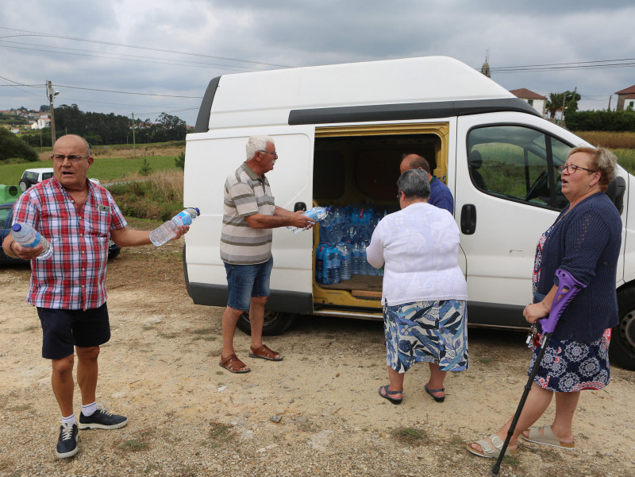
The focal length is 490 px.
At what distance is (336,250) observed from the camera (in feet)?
16.9

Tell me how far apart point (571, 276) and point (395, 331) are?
4.23 feet

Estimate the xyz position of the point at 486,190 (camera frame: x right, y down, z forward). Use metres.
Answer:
(1.44, -0.41, 4.17)

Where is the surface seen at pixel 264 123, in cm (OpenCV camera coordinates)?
(-51, -110, 465)

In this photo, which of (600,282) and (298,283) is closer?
(600,282)

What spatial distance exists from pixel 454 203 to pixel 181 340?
10.1 feet

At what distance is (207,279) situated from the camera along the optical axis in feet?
16.1

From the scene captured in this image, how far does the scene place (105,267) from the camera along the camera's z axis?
3.03 metres

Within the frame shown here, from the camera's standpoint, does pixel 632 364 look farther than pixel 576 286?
Yes

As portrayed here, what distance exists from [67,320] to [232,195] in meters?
1.58

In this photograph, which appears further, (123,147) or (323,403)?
(123,147)

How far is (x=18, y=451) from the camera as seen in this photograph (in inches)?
121

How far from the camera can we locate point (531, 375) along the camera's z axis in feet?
8.91

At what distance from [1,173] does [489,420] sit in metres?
47.9

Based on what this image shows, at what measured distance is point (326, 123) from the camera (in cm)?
447

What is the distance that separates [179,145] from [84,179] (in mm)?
69433

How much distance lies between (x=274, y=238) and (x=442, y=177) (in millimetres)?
1651

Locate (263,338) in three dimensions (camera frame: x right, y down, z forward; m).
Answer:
(-0.56, 1.05, 5.09)

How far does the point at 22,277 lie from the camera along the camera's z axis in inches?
338

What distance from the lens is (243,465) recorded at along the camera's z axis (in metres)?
2.90

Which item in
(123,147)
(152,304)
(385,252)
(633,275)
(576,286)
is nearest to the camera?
(576,286)

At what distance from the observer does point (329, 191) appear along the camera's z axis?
23.3ft

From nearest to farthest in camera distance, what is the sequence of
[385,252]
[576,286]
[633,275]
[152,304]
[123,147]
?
[576,286] < [385,252] < [633,275] < [152,304] < [123,147]
